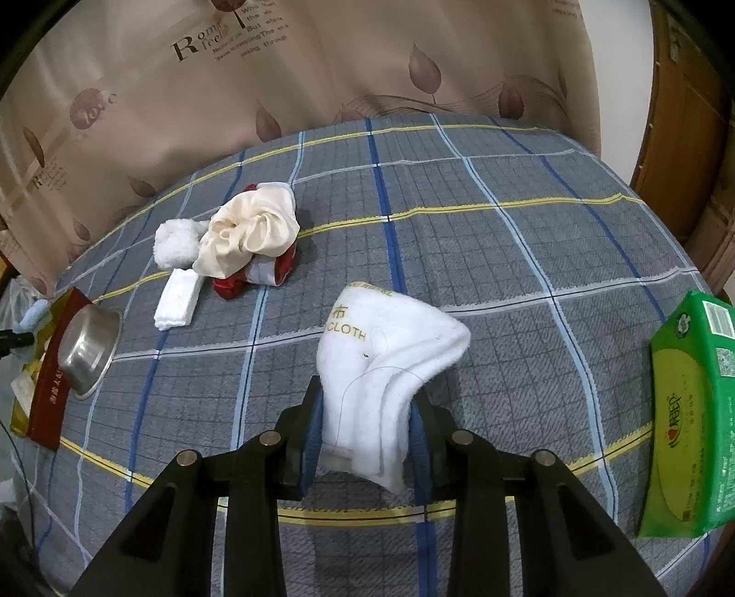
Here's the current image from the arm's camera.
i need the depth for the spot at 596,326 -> Close to 0.139 m.
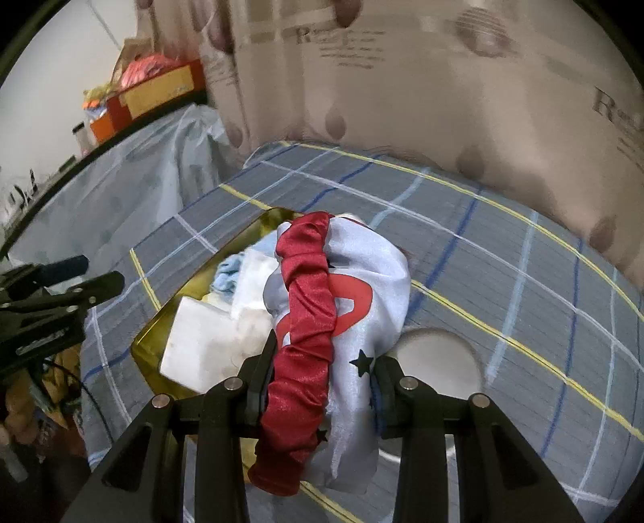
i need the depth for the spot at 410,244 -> Close to 0.292 m.
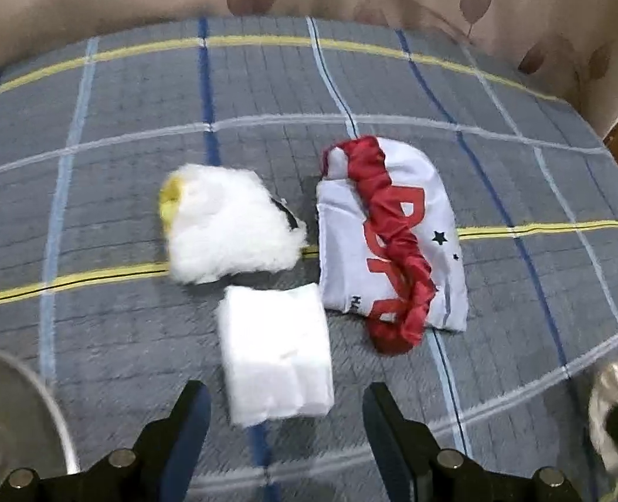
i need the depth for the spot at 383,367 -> Close to 0.173 m.
